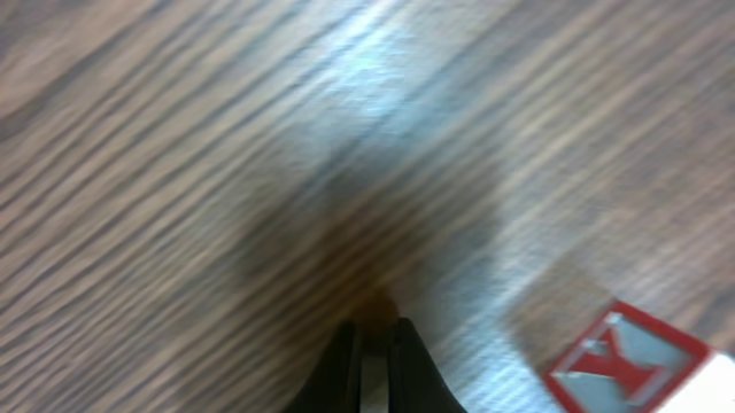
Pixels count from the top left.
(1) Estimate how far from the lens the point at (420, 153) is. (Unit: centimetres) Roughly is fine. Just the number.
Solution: 9
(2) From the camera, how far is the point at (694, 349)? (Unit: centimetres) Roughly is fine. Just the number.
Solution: 9
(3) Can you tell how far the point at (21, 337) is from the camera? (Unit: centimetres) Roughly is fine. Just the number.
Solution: 10
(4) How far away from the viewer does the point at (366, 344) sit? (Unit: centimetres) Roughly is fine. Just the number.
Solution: 10
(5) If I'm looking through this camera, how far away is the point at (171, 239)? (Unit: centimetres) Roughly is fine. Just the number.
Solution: 10
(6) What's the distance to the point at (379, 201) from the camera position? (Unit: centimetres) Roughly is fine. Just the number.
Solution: 10
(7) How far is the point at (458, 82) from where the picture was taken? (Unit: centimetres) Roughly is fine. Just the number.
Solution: 9
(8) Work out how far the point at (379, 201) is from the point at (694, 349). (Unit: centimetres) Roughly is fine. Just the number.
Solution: 8
